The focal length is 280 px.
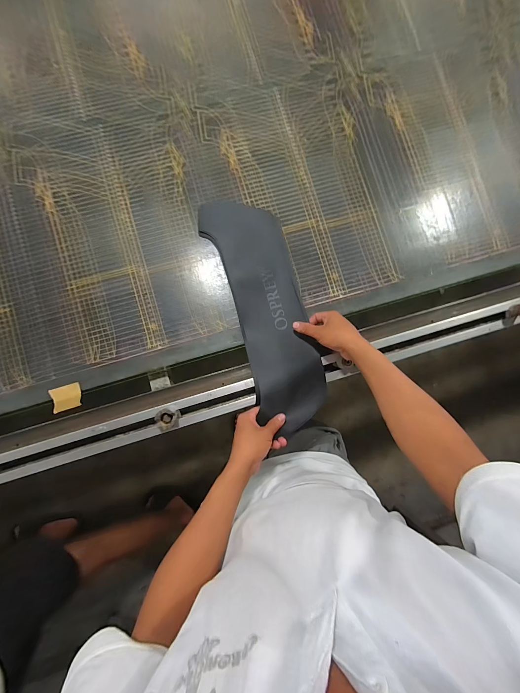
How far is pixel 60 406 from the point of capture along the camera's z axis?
54.9 centimetres

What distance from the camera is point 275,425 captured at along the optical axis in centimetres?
50.2

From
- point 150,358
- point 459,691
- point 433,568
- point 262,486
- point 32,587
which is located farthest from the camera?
point 32,587

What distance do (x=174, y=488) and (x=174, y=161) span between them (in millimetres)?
1223

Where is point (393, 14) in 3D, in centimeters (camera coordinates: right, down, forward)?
(31.3, -78.0, 65.0)

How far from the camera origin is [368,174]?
622mm

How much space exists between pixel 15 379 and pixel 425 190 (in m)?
0.96

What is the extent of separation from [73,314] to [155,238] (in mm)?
228

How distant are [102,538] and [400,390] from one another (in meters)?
0.94

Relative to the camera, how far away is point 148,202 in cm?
59.1

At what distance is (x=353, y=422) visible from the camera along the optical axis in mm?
1357

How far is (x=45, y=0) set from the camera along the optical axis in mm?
618

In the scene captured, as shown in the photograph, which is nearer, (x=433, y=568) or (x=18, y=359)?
(x=433, y=568)

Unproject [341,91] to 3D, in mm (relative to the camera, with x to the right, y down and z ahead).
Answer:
(187, -583, 633)

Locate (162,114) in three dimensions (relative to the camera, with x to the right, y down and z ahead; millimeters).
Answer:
(-215, -510, 607)

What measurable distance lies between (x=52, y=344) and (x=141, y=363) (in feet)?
0.59

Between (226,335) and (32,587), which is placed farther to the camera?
(32,587)

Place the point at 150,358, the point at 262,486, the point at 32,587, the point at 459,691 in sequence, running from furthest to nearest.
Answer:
1. the point at 32,587
2. the point at 150,358
3. the point at 262,486
4. the point at 459,691

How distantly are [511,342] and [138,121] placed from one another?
5.815ft

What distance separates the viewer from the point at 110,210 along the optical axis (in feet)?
1.91

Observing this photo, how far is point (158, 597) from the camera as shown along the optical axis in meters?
0.34

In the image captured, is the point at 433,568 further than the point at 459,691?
Yes

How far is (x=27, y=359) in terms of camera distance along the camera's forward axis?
1.811 feet
